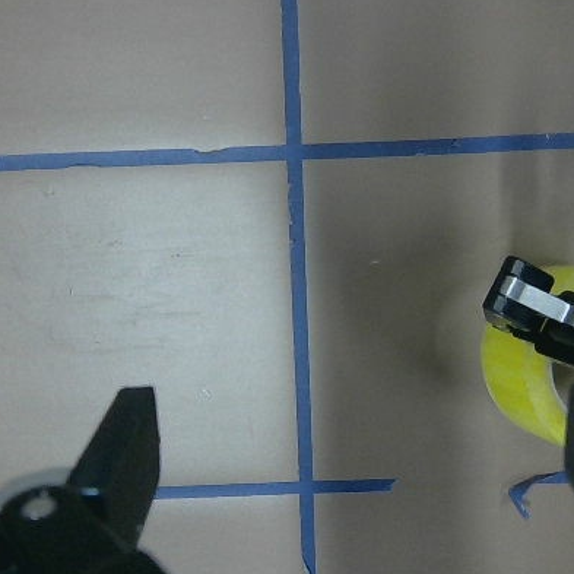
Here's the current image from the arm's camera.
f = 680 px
- How much left-right adjustment before the fingers are lined up with the tape at (519,373)? Report lengths in cm. Roughly is fine. Just the number. Count right as positive.
= 10
- Determine the axial distance between the fingertips and the tape at (519,373). Report lengths in cm. Roughly is fine. Just the number.
= 22
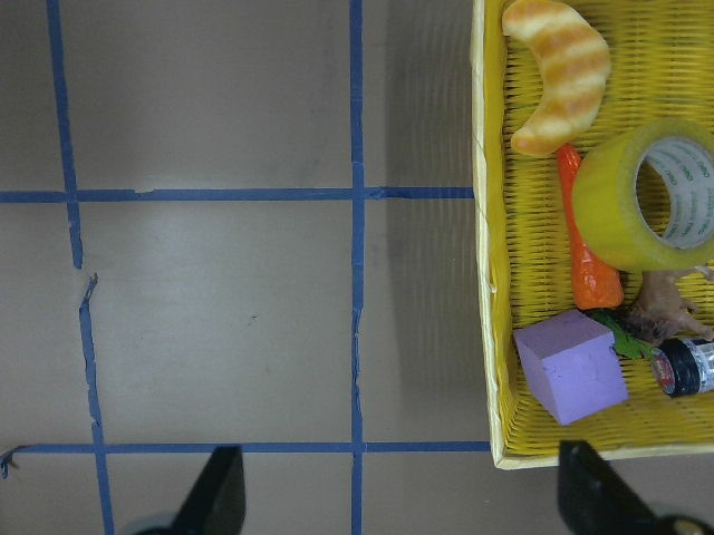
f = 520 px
- How much left-right adjustment before the fingers are lined up with the tape at (675,145)? Report lengths in cm. Roughly is fine. Just the number. Count right as positive.
= 22
- Determine the axial distance between the fingertips and the tape at (675,145). Report lengths in cm. Roughly is fine. Just the number.
= 23
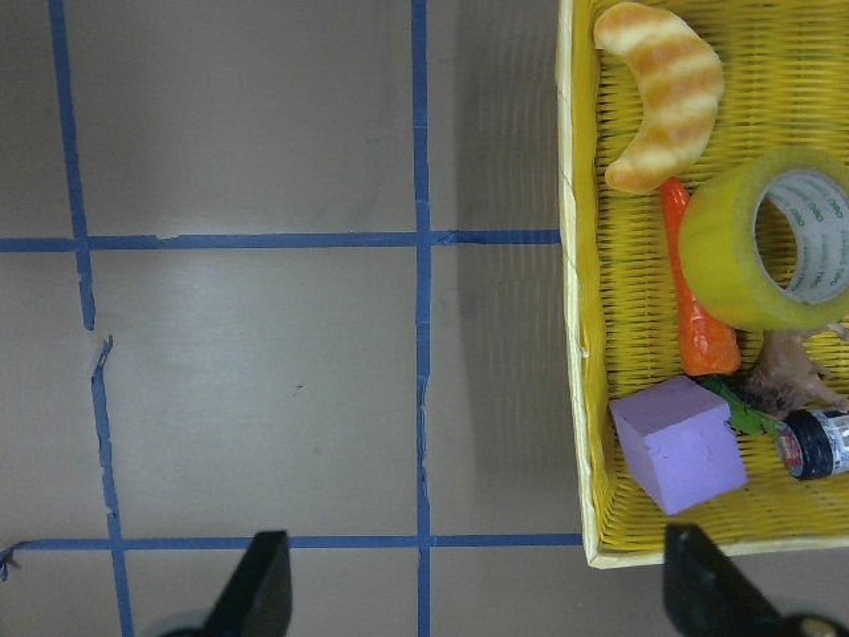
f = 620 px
- How much left-right adjustment before the fingers are lined up with the tape at (803,179)? Report lengths in cm. Roughly is fine. Just the number. Use signs: + is right.
= 22
- Determine the axial distance between the fingertips and the tape at (803,179). Report lengths in cm. Roughly is fine. Just the number.
= 23
